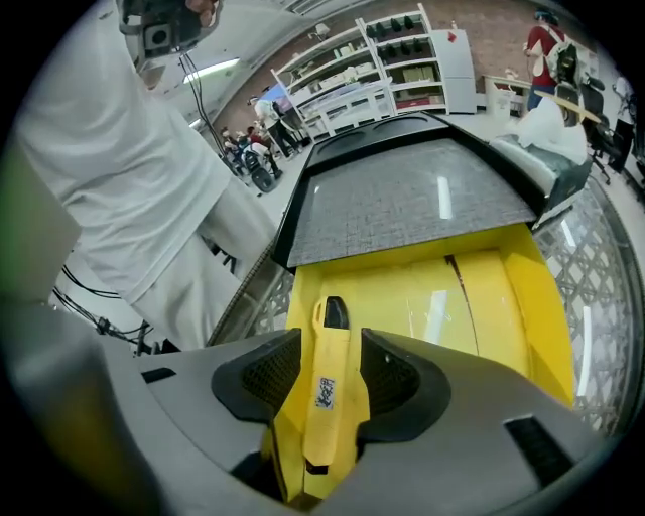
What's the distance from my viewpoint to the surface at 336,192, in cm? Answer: 16.0cm
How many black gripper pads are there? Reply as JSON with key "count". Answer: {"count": 2}
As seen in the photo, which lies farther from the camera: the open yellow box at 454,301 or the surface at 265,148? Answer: the surface at 265,148
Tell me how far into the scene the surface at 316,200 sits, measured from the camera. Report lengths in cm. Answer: 16.8cm
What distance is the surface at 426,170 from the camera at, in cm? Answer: 12.1cm
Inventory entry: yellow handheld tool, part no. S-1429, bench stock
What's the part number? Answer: The part number is S-1429.
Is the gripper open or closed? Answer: Partly open
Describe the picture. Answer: A fisheye view shows a yellow tool-like object with a printed code between two black gripper pads, over a yellow box with a dark lid, in a room with white shelves and people in the background.
